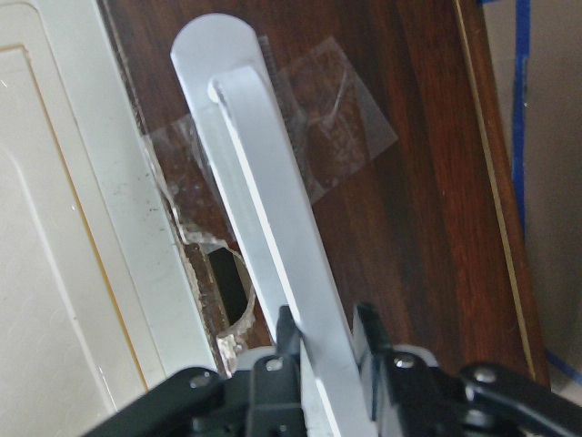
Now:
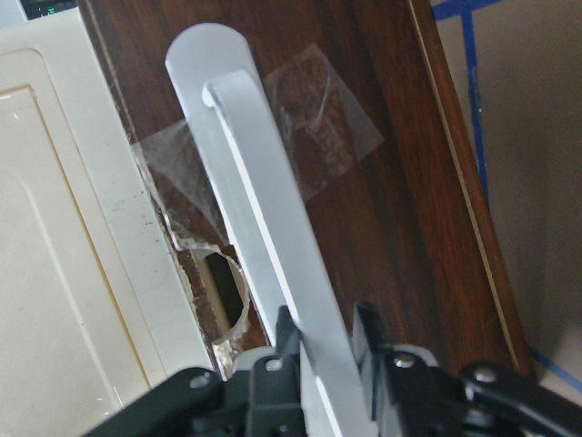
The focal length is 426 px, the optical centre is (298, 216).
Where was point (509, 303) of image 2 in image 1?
[531, 311]
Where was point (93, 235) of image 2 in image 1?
[90, 220]
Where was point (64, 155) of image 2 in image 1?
[60, 128]
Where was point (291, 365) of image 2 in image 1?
on the gripper
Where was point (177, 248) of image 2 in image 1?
[184, 242]
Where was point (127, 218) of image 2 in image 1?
[129, 202]
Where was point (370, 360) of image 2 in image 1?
on the gripper
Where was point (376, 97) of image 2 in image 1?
[410, 84]
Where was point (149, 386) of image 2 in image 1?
[146, 387]
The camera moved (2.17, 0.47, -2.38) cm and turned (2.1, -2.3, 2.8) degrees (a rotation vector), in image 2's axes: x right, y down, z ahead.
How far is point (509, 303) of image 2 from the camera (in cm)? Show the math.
In image 1: (531, 311)
Lens distortion: small
Corrected for the turn = (531, 311) rotated by (-2.1, 2.3, -2.8) degrees = (561, 318)
Shift in x = 561 - 509 = 52 px
Pixels from centre = 561 - 298 = 263 px
Depth = (focal length · move right - pixels from centre · move ahead) / shift = (426 · 2.17 - 263 · (-2.38)) / 52 = (924.42 - (-625.94)) / 52 = 1550.36 / 52 = 29.8 cm
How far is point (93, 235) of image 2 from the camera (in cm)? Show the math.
In image 1: (90, 220)
Lens distortion: small
Corrected for the turn = (90, 220) rotated by (-2.1, 2.3, -2.8) degrees = (111, 245)
Shift in x = 111 - 93 = 18 px
Pixels from centre = 111 - 298 = -187 px
Depth = (focal length · move right - pixels from centre · move ahead) / shift = (426 · 2.17 - (-187) · (-2.38)) / 18 = (924.42 - 445.06) / 18 = 479.36 / 18 = 26.6 cm
